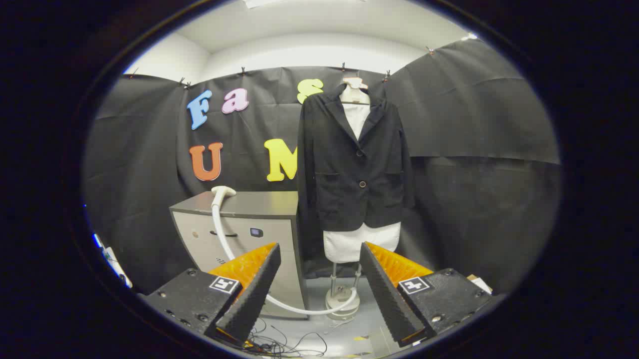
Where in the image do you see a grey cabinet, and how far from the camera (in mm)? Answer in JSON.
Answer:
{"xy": [249, 230], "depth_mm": 459}

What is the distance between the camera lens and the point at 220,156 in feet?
3.113

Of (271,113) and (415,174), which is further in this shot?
(271,113)

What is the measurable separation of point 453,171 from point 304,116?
0.722 metres

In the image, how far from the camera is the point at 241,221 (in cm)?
45.2

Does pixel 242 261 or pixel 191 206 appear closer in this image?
pixel 242 261

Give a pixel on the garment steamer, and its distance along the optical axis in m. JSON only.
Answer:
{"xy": [223, 191], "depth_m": 0.584}

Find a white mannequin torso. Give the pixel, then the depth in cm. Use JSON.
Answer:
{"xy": [357, 241], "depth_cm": 55.7}

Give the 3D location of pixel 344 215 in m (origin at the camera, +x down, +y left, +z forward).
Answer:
(0.148, -0.089, 0.561)

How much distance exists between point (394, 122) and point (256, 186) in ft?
2.988

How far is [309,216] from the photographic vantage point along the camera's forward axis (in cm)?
60.7

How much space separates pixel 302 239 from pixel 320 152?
0.421 meters

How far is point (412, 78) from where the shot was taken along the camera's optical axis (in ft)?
2.238

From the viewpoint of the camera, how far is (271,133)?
3.175 ft

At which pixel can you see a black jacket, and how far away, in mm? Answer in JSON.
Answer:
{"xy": [354, 162], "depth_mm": 562}

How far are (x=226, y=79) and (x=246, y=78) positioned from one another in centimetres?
19.3

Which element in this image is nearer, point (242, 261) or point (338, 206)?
point (242, 261)

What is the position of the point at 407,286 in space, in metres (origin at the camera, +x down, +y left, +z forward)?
(0.071, -0.051, 0.062)

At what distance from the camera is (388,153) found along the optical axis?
1.895 ft

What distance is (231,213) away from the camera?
450mm

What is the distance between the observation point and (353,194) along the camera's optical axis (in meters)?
0.567
